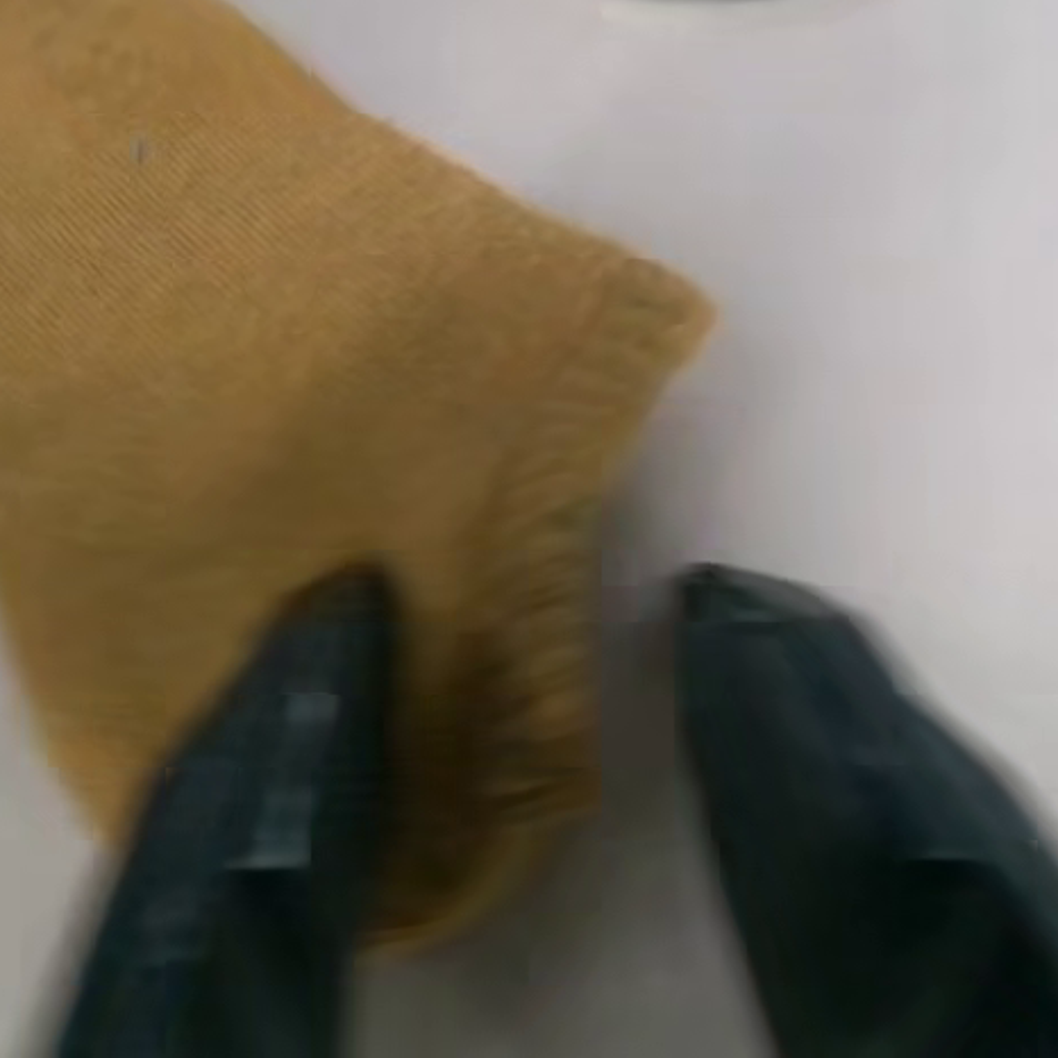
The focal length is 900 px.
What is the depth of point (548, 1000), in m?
0.082
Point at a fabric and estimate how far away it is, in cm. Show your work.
Position in the image: (212, 348)
Endpoints: (25, 677), (365, 118)
Apparent span = sqrt((365 - 25)^2 + (677 - 118)^2) = 654 px
Actual span: about 8.5 cm
Distance from the camera = focal length * actual span / apparent span = 900 * 8.5 / 654 = 11.7 cm
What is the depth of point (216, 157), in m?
0.122
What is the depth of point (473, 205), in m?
0.112
